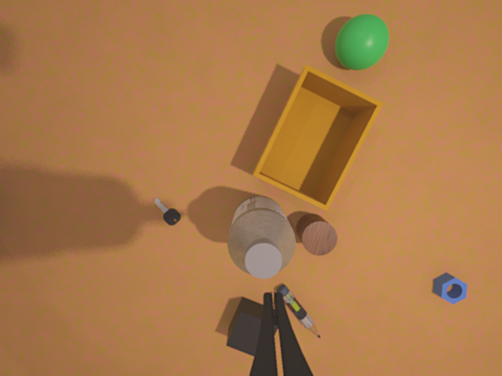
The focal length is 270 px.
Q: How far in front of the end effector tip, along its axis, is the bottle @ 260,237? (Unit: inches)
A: 2.5 inches
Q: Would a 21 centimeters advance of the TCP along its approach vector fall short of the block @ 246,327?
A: nope
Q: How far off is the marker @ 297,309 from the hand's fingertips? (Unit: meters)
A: 0.213 meters
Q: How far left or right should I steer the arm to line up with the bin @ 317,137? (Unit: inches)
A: 2.6 inches right
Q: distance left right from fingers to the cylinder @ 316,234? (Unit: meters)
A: 0.059 meters right
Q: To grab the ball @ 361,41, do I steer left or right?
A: right
